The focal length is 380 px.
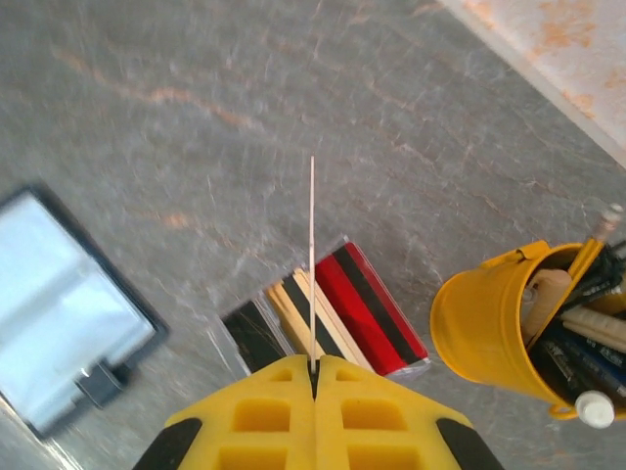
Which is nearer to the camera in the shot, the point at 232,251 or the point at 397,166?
the point at 232,251

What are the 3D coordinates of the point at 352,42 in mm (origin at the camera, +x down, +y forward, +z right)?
(-181, 364, 34)

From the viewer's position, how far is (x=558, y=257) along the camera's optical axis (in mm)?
224

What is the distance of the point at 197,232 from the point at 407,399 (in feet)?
0.860

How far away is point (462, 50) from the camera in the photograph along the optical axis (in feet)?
1.247

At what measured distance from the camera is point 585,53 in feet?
1.180

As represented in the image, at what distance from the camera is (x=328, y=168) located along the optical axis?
332 mm

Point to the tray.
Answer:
(393, 303)

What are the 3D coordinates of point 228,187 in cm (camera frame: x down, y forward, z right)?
(-3.7, 31.6, -7.3)

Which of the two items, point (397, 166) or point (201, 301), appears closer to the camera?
point (201, 301)

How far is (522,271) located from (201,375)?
229 mm

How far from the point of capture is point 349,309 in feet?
0.850

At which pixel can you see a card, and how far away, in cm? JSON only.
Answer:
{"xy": [364, 311], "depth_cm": 25.3}

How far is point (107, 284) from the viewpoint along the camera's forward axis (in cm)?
27.6

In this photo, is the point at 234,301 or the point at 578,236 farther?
the point at 578,236

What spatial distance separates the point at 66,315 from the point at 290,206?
0.182 m

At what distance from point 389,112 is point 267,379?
0.318 m

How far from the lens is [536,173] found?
361mm

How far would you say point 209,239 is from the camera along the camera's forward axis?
305 mm
